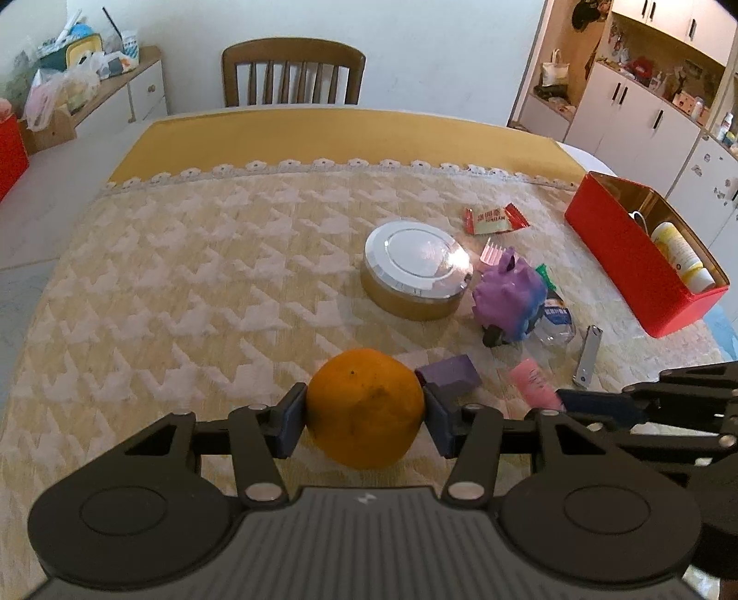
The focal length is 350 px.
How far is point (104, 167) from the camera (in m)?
0.31
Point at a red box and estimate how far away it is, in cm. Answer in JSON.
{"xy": [651, 288], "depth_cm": 23.5}
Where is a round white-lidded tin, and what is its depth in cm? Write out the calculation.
Position in the image: (416, 272)
Edges: (364, 256), (467, 286)
Span in pixels = √((467 - 364)² + (286 - 256)²) = 107 px
Actual span ≈ 6.9 cm
Depth = focal length × actual span / span in pixels = 350 × 6.9 / 107 = 22.6 cm
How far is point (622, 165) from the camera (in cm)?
164.1
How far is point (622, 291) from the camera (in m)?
0.27
